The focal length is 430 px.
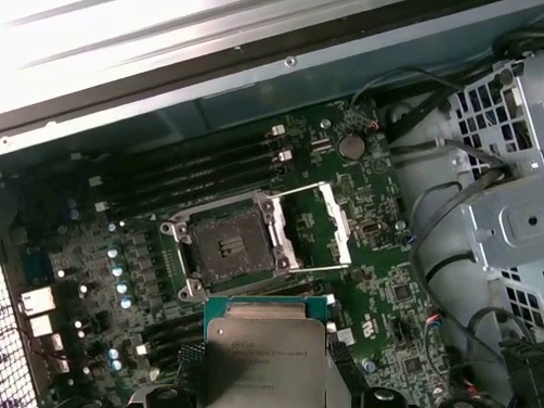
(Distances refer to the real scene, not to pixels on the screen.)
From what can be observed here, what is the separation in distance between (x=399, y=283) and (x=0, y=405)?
295 millimetres

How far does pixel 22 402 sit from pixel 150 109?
0.229 m

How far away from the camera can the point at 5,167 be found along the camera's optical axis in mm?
263

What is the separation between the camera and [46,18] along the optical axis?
1.170 feet

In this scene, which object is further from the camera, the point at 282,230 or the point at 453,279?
the point at 453,279

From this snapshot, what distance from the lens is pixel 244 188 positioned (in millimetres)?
345

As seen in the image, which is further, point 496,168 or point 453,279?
point 453,279

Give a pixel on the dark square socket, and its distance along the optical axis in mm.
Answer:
(225, 244), 343 mm

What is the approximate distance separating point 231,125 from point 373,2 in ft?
0.548

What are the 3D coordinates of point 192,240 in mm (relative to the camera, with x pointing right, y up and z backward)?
(-64, -29, -341)

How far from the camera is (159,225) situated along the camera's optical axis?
1.120ft

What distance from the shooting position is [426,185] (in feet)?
1.213

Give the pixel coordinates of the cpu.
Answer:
[263,362]

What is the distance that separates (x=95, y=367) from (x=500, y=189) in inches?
12.62

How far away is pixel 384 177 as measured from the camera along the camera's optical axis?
13.92 inches

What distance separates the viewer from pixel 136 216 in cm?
34.0

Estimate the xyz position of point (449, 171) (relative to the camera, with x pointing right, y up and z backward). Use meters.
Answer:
(0.148, 0.027, -0.371)

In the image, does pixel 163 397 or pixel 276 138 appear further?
pixel 276 138

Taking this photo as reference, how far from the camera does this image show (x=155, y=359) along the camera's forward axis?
33.0 centimetres
